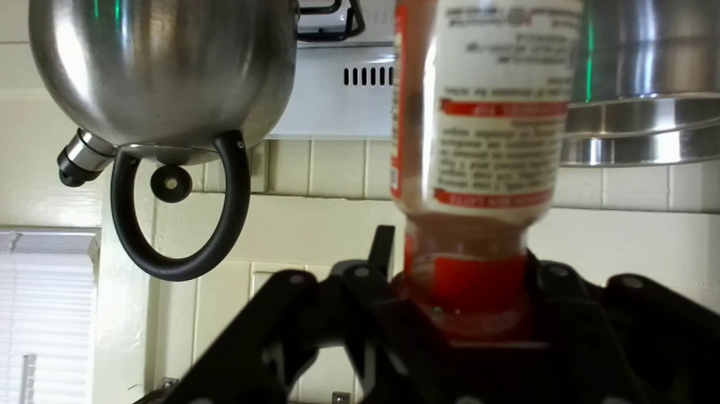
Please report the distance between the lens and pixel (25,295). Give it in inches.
roughly 30.6 in
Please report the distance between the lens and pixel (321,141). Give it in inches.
roughly 24.3 in
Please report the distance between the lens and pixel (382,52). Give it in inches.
roughly 19.5 in
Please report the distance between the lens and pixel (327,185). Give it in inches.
roughly 24.2 in
